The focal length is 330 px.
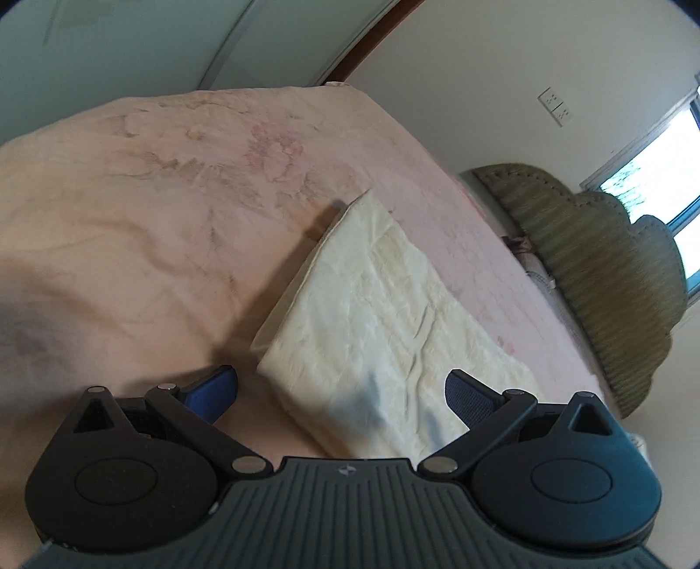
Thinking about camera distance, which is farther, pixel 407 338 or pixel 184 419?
pixel 407 338

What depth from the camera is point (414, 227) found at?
1.365 feet

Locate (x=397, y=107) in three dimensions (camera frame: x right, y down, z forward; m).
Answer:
(0.229, -0.840, 1.274)

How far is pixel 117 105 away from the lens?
0.511 feet

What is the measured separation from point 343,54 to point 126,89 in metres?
1.046

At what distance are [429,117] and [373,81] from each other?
302 mm

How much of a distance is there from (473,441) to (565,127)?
1549mm

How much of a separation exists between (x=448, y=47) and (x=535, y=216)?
2.761 feet

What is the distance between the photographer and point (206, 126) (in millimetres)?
193

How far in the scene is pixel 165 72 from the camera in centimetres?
49.2

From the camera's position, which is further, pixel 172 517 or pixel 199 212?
pixel 199 212

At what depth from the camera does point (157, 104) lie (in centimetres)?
17.9

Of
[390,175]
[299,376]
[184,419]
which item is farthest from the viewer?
[390,175]

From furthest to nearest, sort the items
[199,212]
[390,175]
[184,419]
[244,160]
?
[390,175]
[244,160]
[199,212]
[184,419]

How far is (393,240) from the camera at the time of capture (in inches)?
10.29

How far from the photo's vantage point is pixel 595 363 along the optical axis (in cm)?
148.7

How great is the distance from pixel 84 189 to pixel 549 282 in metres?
1.523

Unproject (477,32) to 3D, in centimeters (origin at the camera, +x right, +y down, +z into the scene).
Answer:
(55.4, -111.0, 95.8)

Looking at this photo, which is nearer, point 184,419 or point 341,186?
point 184,419

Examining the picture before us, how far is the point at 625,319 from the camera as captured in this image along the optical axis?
1.295m

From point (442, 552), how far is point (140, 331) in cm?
12.5

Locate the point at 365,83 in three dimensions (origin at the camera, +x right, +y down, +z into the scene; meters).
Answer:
(0.086, -0.959, 1.254)

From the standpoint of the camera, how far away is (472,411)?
11.7cm
